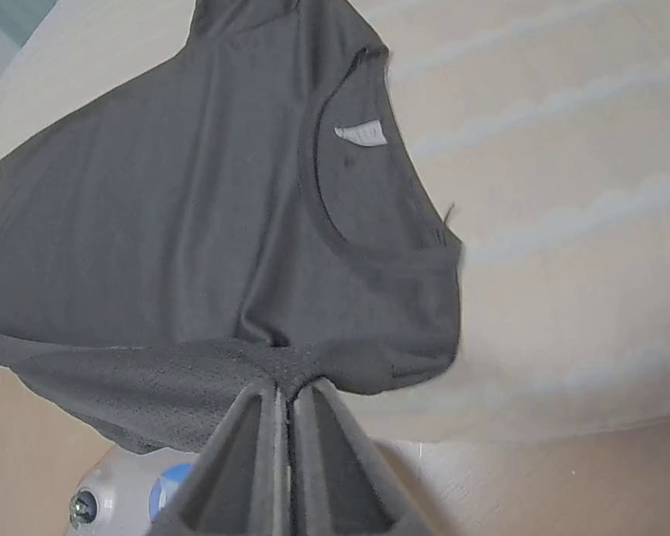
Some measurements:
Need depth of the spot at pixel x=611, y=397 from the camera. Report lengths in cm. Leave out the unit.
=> 18.6
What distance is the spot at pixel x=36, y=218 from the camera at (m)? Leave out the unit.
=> 0.393
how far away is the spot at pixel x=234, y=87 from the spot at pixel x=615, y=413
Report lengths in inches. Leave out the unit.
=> 14.6
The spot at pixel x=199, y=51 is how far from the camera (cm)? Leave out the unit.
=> 37.9
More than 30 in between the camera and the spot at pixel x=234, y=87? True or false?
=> False
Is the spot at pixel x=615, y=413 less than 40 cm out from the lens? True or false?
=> True
